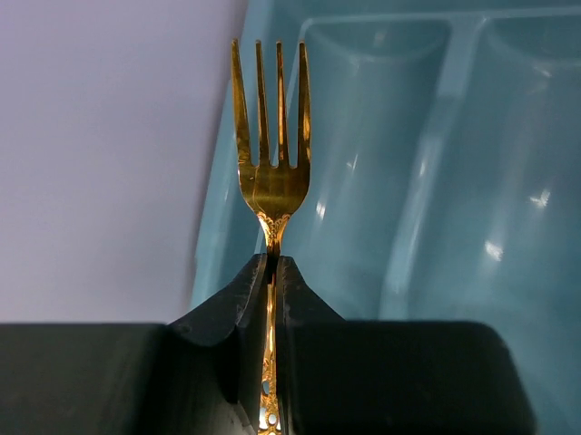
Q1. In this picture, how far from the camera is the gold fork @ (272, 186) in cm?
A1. 12.8

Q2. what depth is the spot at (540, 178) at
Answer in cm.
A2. 20.7

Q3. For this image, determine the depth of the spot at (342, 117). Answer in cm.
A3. 26.3

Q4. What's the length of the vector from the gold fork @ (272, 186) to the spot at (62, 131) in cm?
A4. 11.9

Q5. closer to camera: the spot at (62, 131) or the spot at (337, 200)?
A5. spot at (62, 131)

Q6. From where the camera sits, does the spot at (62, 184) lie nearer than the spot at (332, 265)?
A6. yes

